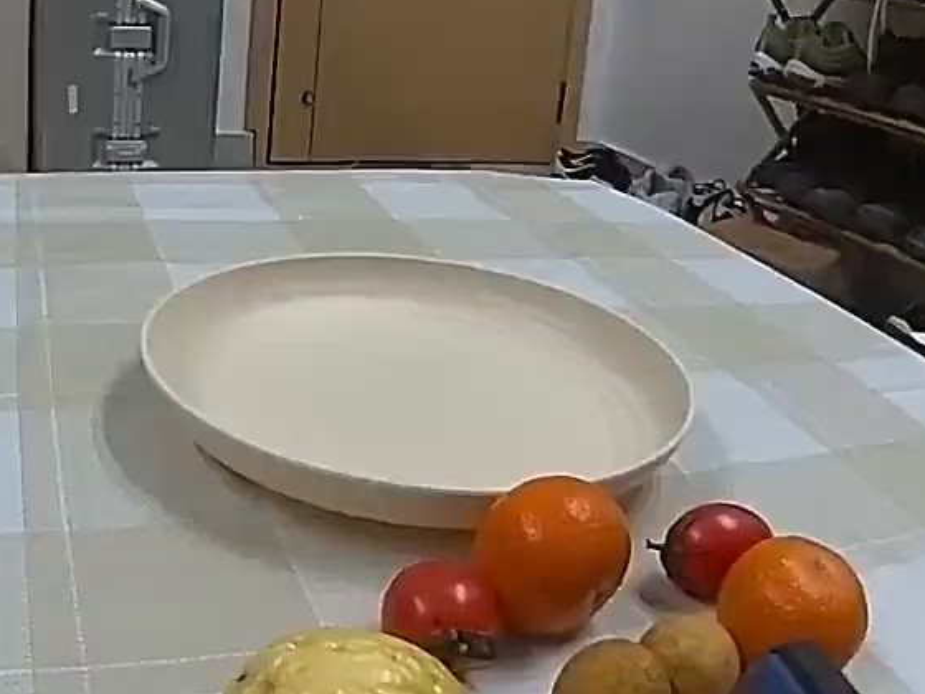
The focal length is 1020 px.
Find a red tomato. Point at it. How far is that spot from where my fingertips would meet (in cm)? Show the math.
Where the fingertips would meet: pixel (310, 608), depth: about 13.1 cm
Red tomato: pixel (443, 608), depth: about 28.8 cm
Forward = object depth - fingertip depth = 28.8 - 13.1 = 15.7 cm
Right of the fingertips: about 3.8 cm
Down from the fingertips: about 4.3 cm
Straight-line distance = sqrt(forward^2 + right^2 + down^2) = sqrt(15.7^2 + 3.8^2 + 4.3^2) = 16.7 cm
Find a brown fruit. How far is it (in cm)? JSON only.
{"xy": [691, 646], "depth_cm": 27.6}
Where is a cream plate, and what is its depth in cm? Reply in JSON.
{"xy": [360, 385], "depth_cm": 47.5}
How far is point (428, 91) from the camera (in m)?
3.557
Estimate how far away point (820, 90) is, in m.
2.205
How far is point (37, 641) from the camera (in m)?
0.297
